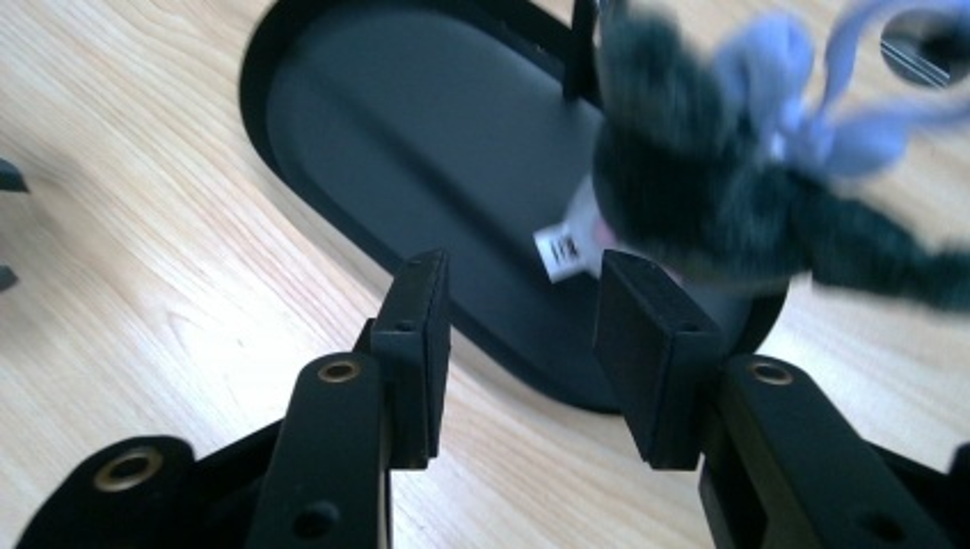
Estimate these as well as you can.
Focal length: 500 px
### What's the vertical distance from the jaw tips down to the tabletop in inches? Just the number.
5.5

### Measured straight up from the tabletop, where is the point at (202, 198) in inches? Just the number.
0.0

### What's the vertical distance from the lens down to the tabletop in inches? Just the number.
9.9

